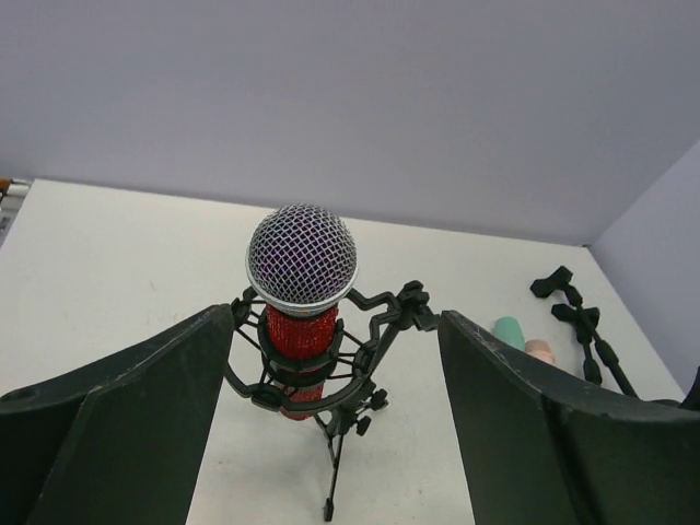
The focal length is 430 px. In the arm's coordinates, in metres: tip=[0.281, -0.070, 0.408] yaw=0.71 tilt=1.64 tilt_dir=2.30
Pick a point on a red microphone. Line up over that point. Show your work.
Red microphone: at (302, 256)
Going straight down, the gripper lands: below the picture
Error right in the picture: about -0.011 m
Error up in the picture: about 0.046 m
Picture right, in the arm's axes = (cos(yaw), sin(yaw)) = (cos(0.71), sin(0.71)) = (0.758, 0.652)
Picture up, in the arm's axes = (-sin(yaw), cos(yaw)) = (-0.652, 0.758)
Move = error right * picture right + error up * picture up = -0.011 * (0.758, 0.652) + 0.046 * (-0.652, 0.758) = (-0.038, 0.028) m
Goal = tip + move = (0.281, -0.070) + (-0.038, 0.028) = (0.243, -0.042) m
Distance to move = sqrt((-0.038)^2 + 0.028^2) = 0.047 m
Lined up to begin with (within 0.02 m)? 0.047 >= 0.02, so no
